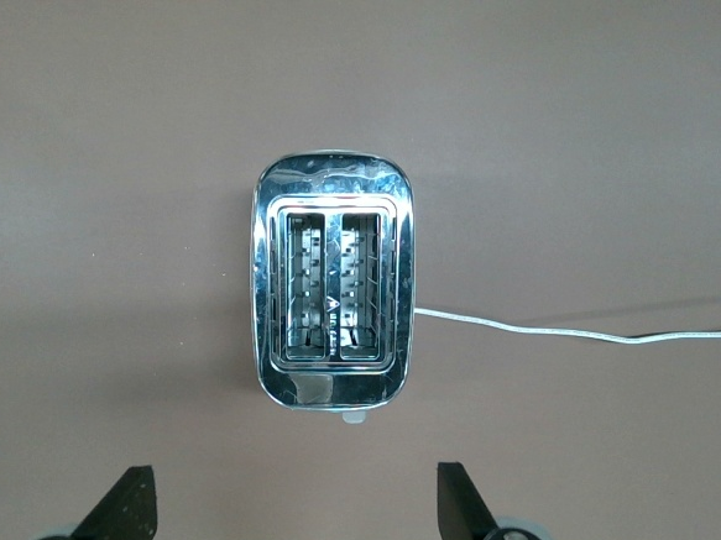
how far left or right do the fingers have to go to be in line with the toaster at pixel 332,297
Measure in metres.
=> Right by 0.017 metres.
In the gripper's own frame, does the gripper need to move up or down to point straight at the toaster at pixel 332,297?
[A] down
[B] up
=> B
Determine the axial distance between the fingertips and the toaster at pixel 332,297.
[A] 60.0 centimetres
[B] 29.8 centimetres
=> B
